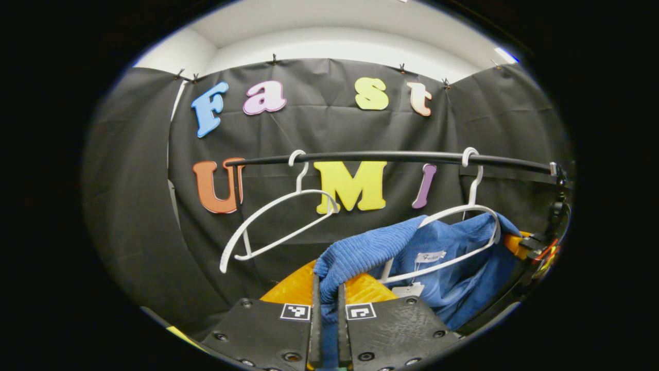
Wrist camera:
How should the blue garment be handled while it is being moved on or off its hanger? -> Pull the fabric gently and slowly so that it doesn't snag or drag the hanger off the rail.
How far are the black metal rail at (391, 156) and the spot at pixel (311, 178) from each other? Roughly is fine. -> 48 centimeters
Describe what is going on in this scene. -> A gripper is holding part of a blue garment that is partly on a white hanger hung from a black rail. Another white hanger hangs empty on the same rail. Behind them, colourful letters spelling "Fast UMI" are fixed to a black cloth backdrop.
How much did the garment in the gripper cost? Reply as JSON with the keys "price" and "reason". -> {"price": null, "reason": "The photo doesn't show what the garment cost, so I can't tell."}
